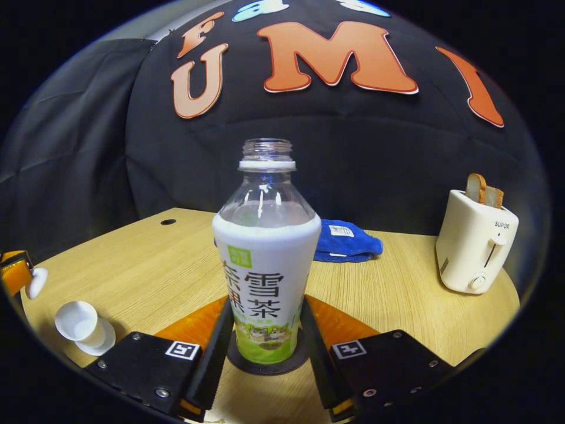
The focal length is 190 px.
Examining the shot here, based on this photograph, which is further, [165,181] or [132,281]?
[165,181]

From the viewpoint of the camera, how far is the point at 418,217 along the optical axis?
1.208 ft

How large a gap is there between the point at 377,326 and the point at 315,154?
15.04 inches

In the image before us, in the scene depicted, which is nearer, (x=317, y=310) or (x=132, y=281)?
(x=317, y=310)

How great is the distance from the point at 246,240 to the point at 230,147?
0.462m

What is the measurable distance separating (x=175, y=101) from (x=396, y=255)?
790mm

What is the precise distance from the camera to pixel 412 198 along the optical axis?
358 mm

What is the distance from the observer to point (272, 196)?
8.5 centimetres

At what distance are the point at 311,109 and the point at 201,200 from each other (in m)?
0.454

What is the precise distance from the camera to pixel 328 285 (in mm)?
251

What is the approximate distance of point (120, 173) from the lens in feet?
1.892

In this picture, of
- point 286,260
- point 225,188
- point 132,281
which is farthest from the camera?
point 225,188

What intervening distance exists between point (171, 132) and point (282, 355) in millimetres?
701

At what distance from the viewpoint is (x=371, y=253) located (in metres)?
0.297

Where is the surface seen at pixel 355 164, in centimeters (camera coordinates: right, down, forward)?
(16.1, -11.7, 37.9)

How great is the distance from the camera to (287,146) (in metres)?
0.088

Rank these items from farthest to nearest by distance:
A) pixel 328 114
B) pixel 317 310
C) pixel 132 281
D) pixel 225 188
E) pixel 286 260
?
pixel 225 188
pixel 328 114
pixel 132 281
pixel 317 310
pixel 286 260

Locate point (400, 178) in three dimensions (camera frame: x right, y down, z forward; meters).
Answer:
(0.264, -0.086, 0.354)

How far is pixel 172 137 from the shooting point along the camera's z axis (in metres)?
0.514

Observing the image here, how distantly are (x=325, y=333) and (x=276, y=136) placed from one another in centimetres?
43.2

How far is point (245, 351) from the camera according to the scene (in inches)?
4.27

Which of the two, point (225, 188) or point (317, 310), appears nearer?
point (317, 310)

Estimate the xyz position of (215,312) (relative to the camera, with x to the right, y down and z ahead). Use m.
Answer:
(-0.044, 0.079, 0.107)
